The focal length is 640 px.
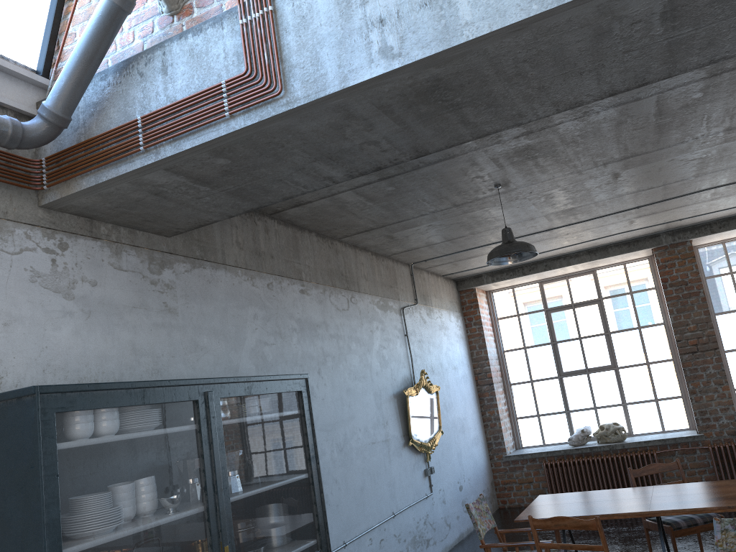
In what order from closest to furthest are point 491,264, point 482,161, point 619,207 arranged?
1. point 482,161
2. point 491,264
3. point 619,207

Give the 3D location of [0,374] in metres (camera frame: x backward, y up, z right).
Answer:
(-3.35, -0.52, -1.93)

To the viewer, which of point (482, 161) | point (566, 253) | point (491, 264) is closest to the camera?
point (482, 161)

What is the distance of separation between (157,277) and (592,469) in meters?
7.82

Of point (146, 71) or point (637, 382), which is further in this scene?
point (637, 382)

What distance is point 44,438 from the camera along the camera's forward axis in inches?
112

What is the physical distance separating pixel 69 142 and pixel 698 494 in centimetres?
525

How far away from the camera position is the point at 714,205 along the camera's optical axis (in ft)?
28.3

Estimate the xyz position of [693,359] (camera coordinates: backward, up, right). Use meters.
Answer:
(-9.59, -1.26, 4.90)

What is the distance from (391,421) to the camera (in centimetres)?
756

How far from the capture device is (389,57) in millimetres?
2864

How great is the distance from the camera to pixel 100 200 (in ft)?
12.6

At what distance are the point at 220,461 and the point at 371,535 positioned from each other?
127 inches

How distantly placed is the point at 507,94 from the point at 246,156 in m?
1.44

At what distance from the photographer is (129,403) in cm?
332

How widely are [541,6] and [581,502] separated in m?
4.36

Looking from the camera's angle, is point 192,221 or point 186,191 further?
point 192,221

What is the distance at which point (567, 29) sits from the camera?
274 cm

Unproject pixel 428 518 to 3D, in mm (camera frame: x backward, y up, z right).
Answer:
(-7913, -3011, 754)

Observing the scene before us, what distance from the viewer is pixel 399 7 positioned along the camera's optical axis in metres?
2.87

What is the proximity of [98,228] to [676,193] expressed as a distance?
654 centimetres

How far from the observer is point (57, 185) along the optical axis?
3.73 meters

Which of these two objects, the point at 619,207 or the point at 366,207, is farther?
the point at 619,207
